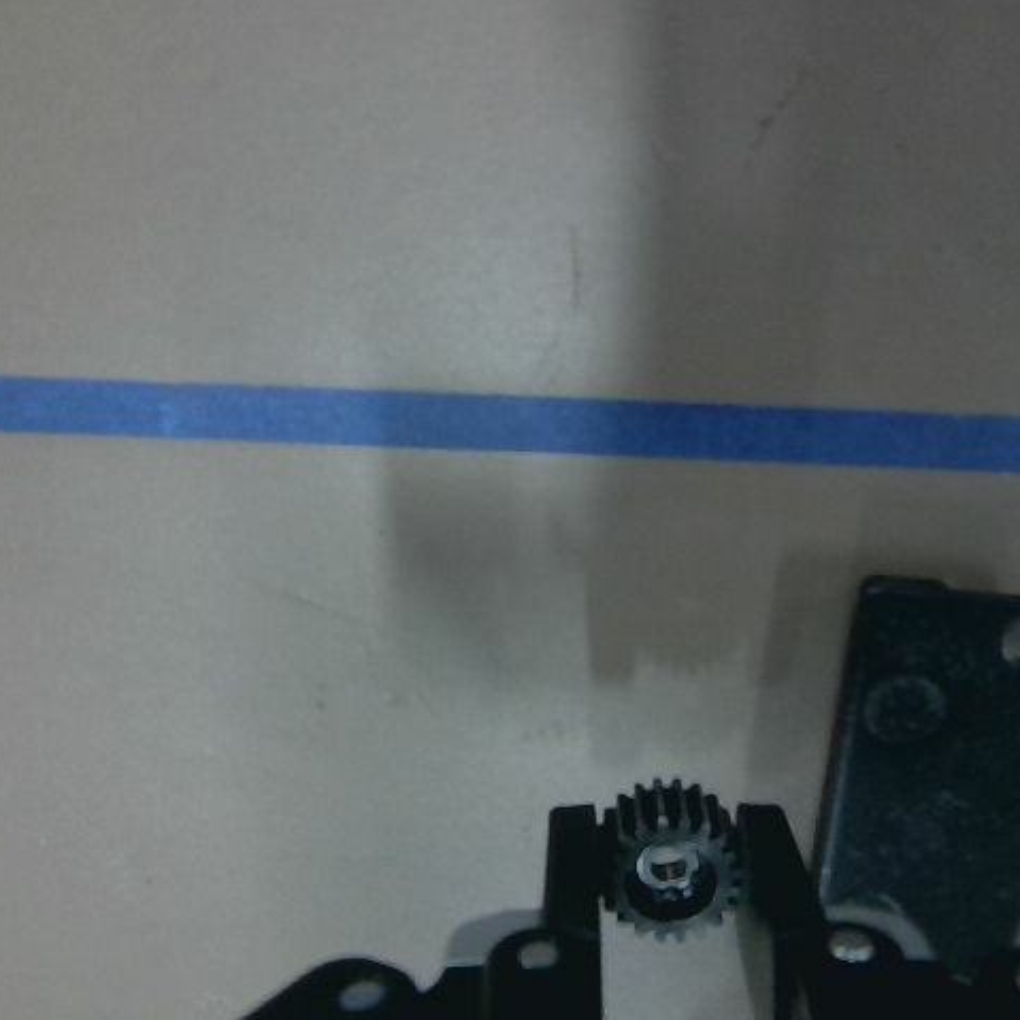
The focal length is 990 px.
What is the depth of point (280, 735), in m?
0.191
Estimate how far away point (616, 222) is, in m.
0.159
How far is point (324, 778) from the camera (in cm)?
19.3
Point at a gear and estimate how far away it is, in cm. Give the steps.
Location: (676, 869)
Edges: (612, 862), (735, 855)
Apparent span = sqrt((735 - 612)^2 + (862 - 855)^2) = 123 px
Actual span: about 1.7 cm
Depth = focal length * actual span / apparent span = 990 * 1.7 / 123 = 13.7 cm
